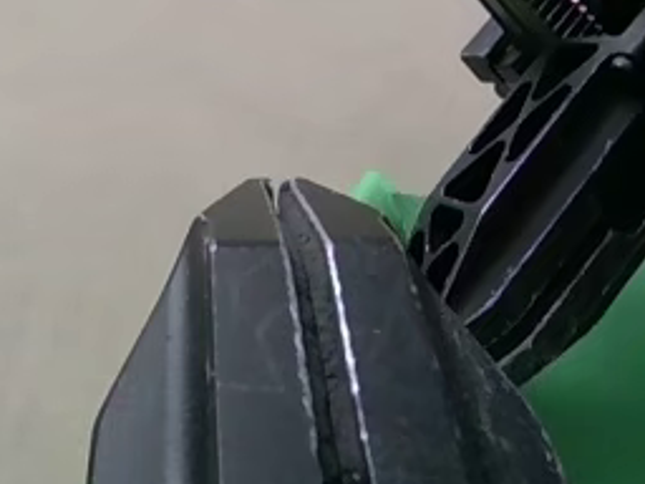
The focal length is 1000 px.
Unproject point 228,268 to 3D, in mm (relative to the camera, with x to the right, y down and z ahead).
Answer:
(-7, 2, 73)

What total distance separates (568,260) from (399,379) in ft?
0.36

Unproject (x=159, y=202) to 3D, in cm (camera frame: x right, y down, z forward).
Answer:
(-3.4, -0.8, 20.7)

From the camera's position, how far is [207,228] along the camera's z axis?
80 mm

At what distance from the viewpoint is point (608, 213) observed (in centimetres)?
17.2

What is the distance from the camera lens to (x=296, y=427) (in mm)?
63

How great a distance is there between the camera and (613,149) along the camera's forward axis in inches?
6.68

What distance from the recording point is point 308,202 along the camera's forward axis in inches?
3.29

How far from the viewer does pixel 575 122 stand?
0.17m

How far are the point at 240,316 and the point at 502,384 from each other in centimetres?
1.9

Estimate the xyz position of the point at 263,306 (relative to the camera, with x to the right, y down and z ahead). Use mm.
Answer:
(-4, 4, 70)

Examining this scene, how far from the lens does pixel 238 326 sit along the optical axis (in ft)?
0.22

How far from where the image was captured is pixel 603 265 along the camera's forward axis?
6.87 inches

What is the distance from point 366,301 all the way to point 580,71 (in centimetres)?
11.5

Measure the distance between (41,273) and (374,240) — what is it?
0.12 metres

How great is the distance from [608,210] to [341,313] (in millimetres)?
113

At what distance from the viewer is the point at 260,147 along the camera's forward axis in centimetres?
22.9
